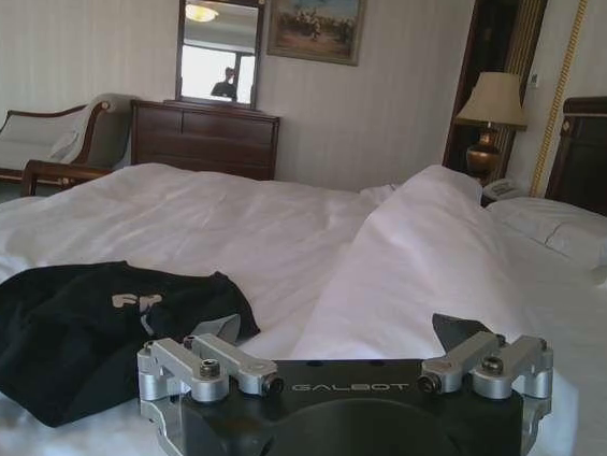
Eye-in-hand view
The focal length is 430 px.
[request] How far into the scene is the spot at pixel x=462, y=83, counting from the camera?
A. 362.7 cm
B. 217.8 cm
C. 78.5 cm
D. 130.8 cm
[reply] A.
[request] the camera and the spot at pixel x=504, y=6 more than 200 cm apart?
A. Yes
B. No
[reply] A.
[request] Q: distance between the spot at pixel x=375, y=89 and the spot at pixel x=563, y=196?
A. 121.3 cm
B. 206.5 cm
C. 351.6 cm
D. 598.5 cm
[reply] B.
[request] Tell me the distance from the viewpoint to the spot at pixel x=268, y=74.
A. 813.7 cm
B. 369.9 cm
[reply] B.
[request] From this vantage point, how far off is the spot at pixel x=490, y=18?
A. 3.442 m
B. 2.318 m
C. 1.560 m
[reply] A.
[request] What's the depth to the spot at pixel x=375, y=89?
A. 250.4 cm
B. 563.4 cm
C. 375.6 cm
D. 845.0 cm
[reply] C.
